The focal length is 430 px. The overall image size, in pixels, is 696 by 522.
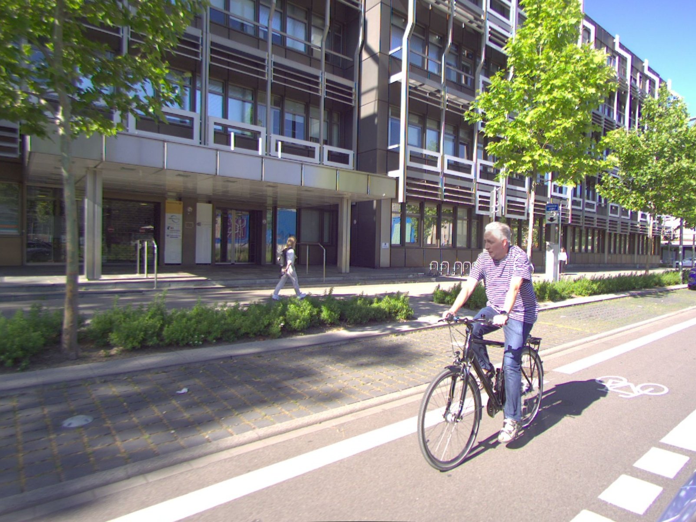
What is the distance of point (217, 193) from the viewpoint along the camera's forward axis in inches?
686

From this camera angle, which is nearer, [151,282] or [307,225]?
[151,282]

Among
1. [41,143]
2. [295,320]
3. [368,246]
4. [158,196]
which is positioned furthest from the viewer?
[368,246]

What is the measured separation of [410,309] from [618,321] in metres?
5.09

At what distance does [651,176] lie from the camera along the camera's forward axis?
18.4 m

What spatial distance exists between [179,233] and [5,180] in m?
5.26

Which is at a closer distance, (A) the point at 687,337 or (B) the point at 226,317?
(B) the point at 226,317

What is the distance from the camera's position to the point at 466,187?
21008mm

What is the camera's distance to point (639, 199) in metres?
21.6

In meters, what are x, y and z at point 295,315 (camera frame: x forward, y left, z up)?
(7.26, 0.88, -0.88)

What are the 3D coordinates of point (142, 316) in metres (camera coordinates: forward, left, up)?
(5.86, 2.74, -0.70)

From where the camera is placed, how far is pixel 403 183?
1786cm

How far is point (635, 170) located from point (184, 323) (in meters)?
20.8

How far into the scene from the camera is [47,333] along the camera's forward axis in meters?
5.53

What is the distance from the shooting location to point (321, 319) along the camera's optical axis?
8.12 m

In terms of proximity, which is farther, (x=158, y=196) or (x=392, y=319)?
(x=158, y=196)

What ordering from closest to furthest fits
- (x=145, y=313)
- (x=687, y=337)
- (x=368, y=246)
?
1. (x=145, y=313)
2. (x=687, y=337)
3. (x=368, y=246)

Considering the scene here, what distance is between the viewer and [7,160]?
13.1m

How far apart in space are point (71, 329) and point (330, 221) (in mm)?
15416

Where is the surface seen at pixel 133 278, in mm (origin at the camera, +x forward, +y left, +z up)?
(10995, 5364, -418)

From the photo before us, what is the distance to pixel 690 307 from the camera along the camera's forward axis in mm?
12518

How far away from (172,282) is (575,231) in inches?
1323

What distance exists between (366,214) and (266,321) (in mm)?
12724
